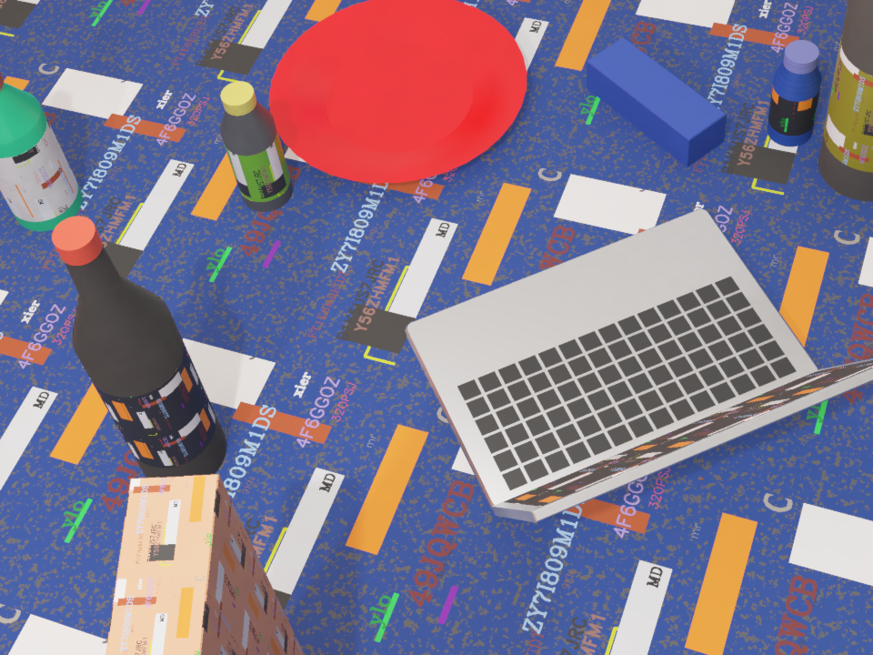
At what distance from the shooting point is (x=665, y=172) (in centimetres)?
131.8

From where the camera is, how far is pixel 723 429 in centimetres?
96.9

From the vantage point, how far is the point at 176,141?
1406 millimetres

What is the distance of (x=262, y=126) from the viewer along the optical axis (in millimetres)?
1262

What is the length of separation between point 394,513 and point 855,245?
481 mm

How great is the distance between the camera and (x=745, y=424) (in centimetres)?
96.2

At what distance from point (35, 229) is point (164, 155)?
0.147 m

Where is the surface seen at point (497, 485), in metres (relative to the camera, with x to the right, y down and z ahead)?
(0.050, 0.129, 1.132)

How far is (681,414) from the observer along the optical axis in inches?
45.33

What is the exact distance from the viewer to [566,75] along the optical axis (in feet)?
4.604

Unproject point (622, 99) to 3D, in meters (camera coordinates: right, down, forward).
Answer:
(0.180, -0.220, 1.344)

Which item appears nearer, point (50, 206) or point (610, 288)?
point (610, 288)

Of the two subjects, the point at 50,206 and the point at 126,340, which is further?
the point at 50,206

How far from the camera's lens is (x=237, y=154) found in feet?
4.183

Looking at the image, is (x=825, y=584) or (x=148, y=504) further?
(x=825, y=584)

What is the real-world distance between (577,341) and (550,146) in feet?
0.787

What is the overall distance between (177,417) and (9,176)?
1.137 feet
